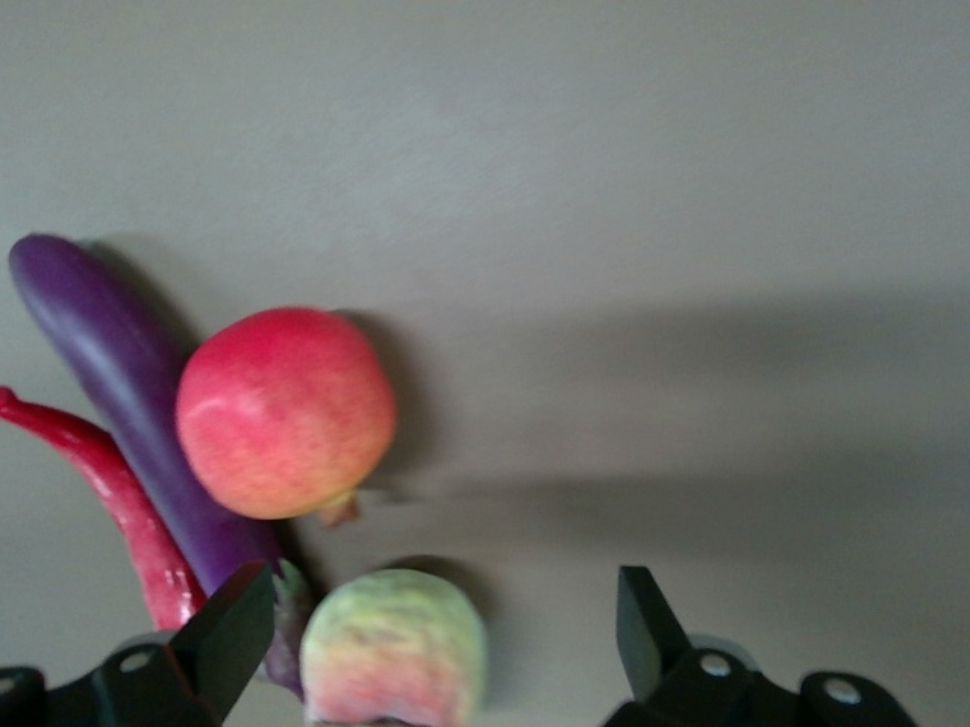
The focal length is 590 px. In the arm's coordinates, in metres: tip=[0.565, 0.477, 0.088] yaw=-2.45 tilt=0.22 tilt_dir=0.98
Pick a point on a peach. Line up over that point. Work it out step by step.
Peach: at (391, 650)
Spot straight below the gripper: (505, 467)
Error right in the image ~ -0.034 m
Error up in the image ~ -0.055 m
Image right, in the arm's axes = (cos(yaw), sin(yaw)) = (cos(-2.45), sin(-2.45)) = (-0.770, -0.638)
Image up, in the arm's axes = (-sin(yaw), cos(yaw)) = (0.638, -0.770)
Move = error right * image right + error up * image up = -0.034 * (-0.770, -0.638) + (-0.055) * (0.638, -0.770) = (-0.009, 0.064) m
Goal = tip + move = (0.565, 0.477) + (-0.009, 0.064) = (0.556, 0.541) m
Length of the move = sqrt((-0.009)**2 + 0.064**2) = 0.065 m
Lined up already (within 0.02 m)? 0.065 >= 0.02, so no
